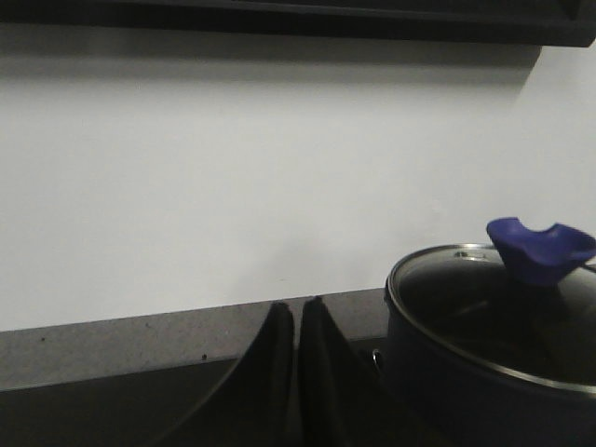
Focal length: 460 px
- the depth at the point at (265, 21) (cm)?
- The depth is 38.4 cm.
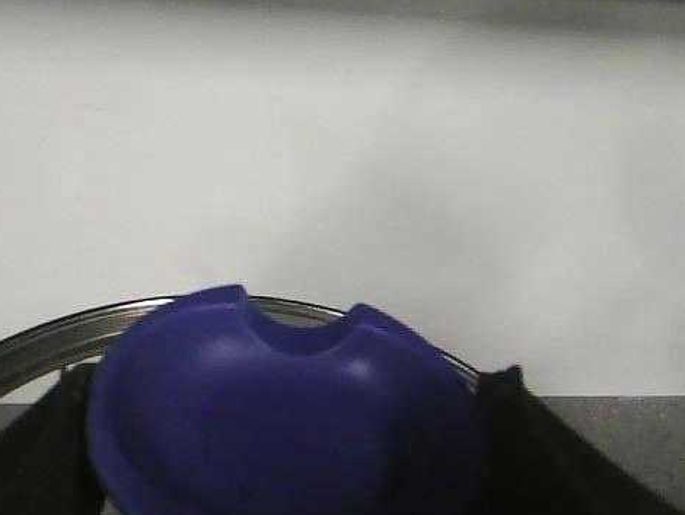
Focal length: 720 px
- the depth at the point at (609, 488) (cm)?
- The depth is 8.3 cm.
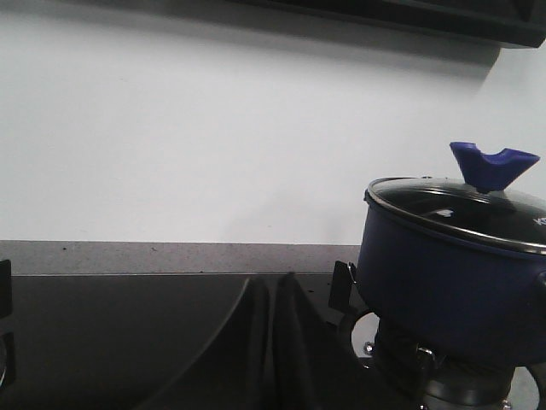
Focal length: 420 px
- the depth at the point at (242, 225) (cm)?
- The depth is 58.0 cm.
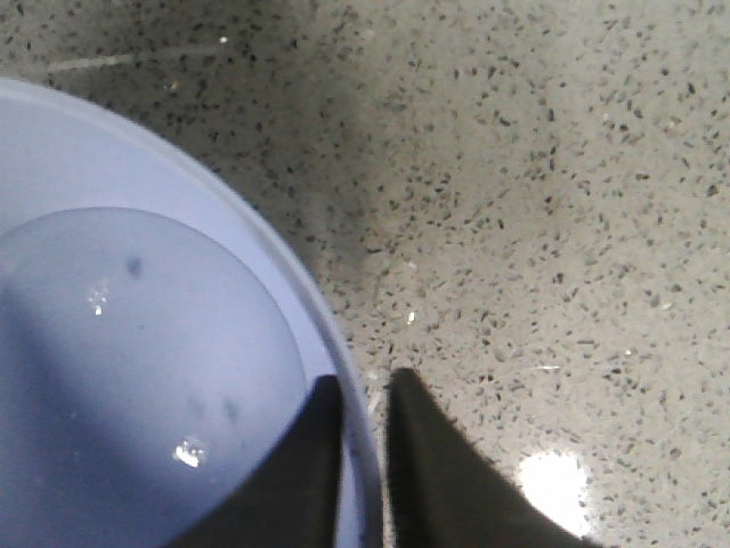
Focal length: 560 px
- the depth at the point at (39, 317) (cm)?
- The depth is 14.8 cm.
